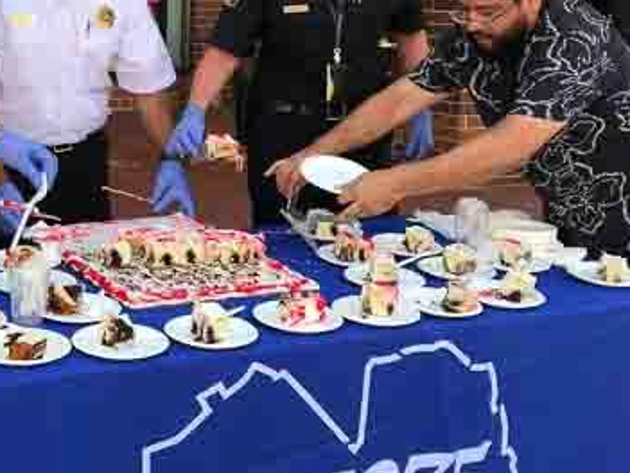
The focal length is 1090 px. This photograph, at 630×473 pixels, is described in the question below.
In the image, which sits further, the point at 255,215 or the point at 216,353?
the point at 255,215

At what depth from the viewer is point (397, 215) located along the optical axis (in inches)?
139

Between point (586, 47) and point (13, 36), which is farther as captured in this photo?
point (13, 36)

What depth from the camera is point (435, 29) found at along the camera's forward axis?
7.12m

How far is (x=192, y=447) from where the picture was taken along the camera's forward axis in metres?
2.06

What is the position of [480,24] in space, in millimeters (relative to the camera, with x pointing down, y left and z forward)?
(-500, -385, 2595)

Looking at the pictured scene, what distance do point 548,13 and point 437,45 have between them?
52cm

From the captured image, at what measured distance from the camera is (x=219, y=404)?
207 cm

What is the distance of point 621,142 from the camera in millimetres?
2734

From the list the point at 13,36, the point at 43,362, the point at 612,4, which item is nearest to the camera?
the point at 43,362

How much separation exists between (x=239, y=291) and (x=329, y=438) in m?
0.38

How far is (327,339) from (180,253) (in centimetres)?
52

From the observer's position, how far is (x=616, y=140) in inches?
108

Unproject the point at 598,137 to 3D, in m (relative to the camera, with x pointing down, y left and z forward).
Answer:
(-0.25, -0.68, 2.74)

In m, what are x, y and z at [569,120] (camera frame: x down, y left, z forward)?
(-0.27, -0.59, 2.62)

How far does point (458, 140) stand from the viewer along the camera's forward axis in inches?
279

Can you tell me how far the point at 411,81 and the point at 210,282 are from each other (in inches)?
38.4

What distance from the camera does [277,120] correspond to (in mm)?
3505

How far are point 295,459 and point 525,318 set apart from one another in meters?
0.59

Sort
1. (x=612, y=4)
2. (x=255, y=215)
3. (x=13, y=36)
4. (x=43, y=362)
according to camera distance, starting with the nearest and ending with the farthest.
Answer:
(x=43, y=362) → (x=13, y=36) → (x=255, y=215) → (x=612, y=4)

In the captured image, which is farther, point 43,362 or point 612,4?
point 612,4

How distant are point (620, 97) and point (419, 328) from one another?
0.84m

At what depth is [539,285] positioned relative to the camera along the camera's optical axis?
2637 mm
